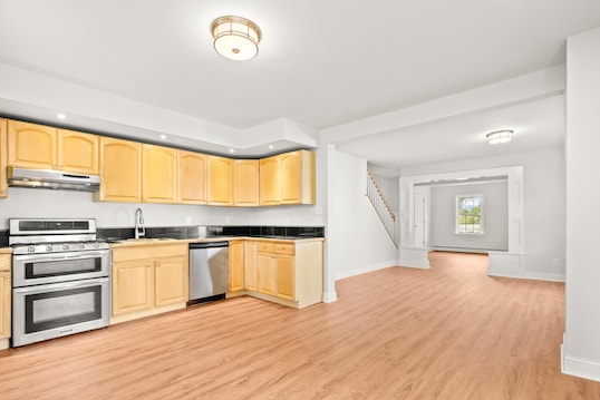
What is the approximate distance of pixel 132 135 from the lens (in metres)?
4.18

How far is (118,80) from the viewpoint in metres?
3.29

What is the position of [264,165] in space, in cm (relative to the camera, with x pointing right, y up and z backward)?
(-62, 59, -537)

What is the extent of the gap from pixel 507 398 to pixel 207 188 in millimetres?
4430

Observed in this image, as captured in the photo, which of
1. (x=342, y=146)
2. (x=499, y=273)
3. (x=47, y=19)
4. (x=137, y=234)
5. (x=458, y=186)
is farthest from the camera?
(x=458, y=186)

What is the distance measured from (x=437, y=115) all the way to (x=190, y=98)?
303 centimetres

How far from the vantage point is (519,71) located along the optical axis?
10.4 feet

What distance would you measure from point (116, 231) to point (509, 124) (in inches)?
241

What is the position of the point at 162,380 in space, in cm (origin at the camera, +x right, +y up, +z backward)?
(-110, -144, -237)

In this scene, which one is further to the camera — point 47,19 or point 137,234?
point 137,234

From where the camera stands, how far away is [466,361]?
8.95ft

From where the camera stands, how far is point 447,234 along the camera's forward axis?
1166 cm

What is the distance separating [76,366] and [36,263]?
4.07 feet

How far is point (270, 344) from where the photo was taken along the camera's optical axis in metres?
3.08

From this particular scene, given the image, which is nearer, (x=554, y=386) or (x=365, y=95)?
(x=554, y=386)

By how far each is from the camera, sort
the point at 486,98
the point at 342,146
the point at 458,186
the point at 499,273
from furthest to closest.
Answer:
the point at 458,186, the point at 499,273, the point at 342,146, the point at 486,98

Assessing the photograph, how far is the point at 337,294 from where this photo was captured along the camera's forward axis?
5.19 metres

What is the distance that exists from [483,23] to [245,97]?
2.45m

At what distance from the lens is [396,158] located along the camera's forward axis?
7497mm

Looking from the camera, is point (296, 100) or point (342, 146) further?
point (342, 146)

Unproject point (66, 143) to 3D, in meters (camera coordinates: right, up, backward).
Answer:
(-2.78, 0.67, -3.62)

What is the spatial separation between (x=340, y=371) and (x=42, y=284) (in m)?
3.17

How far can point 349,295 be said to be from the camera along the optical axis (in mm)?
5103
